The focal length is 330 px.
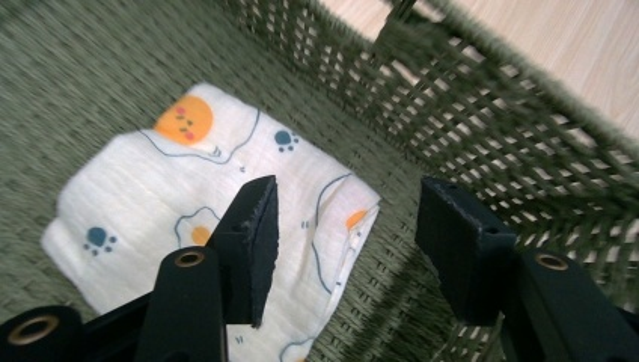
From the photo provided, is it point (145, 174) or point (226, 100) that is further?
point (226, 100)

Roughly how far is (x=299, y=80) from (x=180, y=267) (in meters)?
0.20

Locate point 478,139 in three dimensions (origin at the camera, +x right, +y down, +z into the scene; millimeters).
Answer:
(88, -23, 181)

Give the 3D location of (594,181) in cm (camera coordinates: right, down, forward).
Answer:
(13.0, 0.0, 15.4)

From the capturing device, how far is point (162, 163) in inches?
7.27

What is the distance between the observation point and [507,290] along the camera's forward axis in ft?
0.24

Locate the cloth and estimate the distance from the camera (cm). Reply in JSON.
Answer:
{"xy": [151, 196], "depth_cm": 17.4}

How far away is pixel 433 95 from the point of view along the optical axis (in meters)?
0.18

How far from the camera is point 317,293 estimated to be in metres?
0.18

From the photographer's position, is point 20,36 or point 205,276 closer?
point 205,276

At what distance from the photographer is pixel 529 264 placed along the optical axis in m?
0.07

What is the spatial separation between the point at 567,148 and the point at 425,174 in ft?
0.32

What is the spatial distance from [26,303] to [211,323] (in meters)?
0.19

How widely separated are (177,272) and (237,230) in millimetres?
16

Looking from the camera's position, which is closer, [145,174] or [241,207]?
[241,207]

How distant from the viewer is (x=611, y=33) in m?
0.32

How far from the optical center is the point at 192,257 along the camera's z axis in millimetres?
70

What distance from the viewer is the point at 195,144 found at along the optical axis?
0.20 metres
